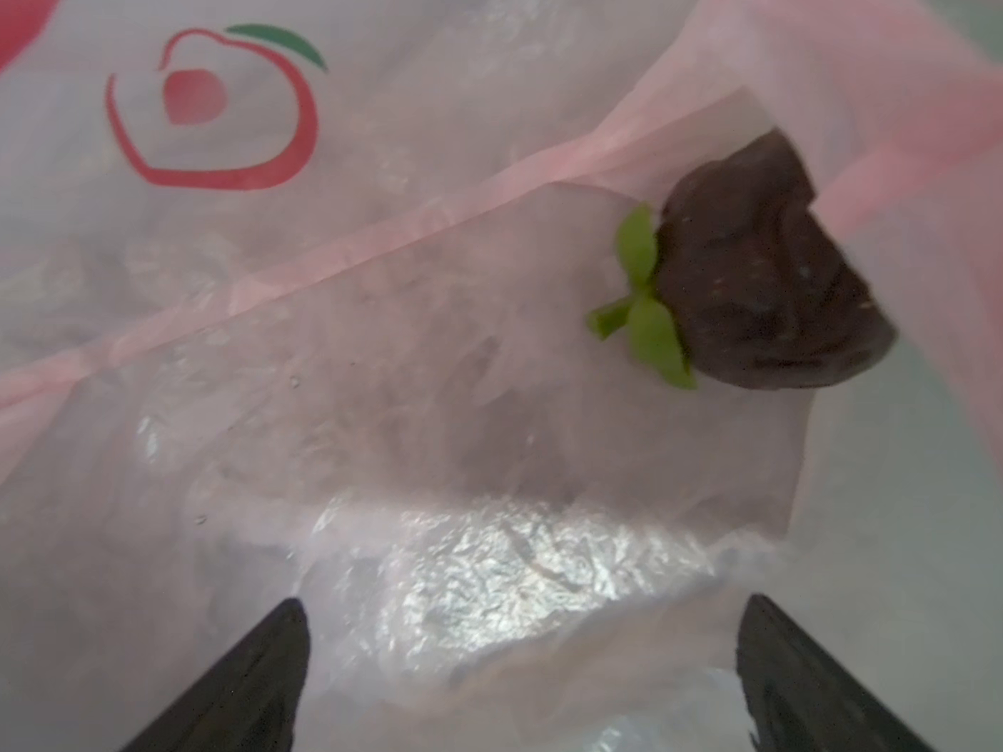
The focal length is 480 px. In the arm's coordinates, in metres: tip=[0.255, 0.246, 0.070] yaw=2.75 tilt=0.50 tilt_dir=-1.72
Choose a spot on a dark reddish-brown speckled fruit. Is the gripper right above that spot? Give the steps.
Dark reddish-brown speckled fruit: at (781, 321)
Going straight down, the gripper lands at: (543, 524)
Error right in the image ≈ 0.056 m
Error up in the image ≈ 0.055 m
Image right, in the arm's axes = (cos(yaw), sin(yaw)) = (cos(2.75), sin(2.75)) = (-0.924, 0.382)
Image up, in the arm's axes = (-sin(yaw), cos(yaw)) = (-0.382, -0.924)
Move = error right × image right + error up × image up = 0.056 × (-0.924, 0.382) + 0.055 × (-0.382, -0.924) = (-0.073, -0.029) m
Goal = tip + move = (0.255, 0.246) + (-0.073, -0.029) = (0.182, 0.217) m
Distance to move = √((-0.073)² + (-0.029)²) = 0.079 m
Lined up (within 0.02 m)? 0.079 ≥ 0.02, so no
